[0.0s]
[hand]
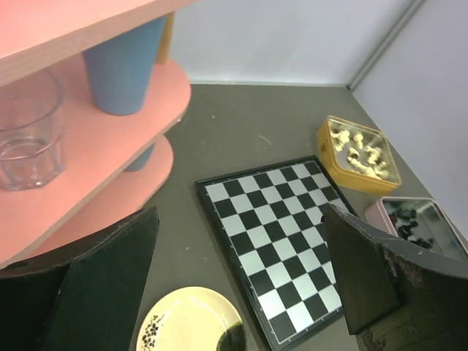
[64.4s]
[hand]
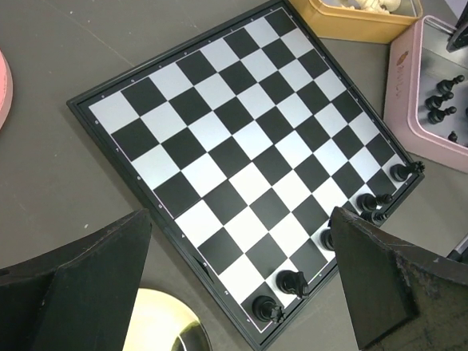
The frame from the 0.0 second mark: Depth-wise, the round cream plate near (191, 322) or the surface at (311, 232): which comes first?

round cream plate near (191, 322)

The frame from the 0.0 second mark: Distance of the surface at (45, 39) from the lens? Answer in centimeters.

14.4

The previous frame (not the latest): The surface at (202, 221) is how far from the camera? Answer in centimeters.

51.3

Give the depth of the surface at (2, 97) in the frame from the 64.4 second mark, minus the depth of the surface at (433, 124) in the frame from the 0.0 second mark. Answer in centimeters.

-52.2

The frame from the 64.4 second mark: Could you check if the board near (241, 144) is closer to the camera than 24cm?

No

